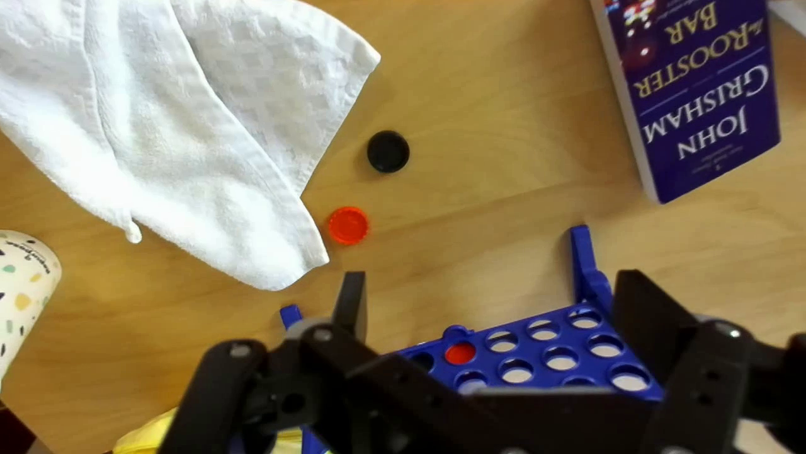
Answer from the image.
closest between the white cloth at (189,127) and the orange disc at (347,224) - the white cloth
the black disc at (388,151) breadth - 3.2 cm
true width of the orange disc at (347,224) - 3.3 cm
